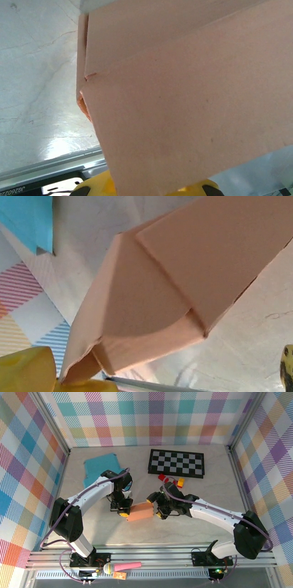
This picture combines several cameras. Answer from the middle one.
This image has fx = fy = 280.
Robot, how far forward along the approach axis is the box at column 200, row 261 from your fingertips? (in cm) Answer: About 2.7 cm.
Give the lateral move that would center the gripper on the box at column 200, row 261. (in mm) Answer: Right by 13 mm.
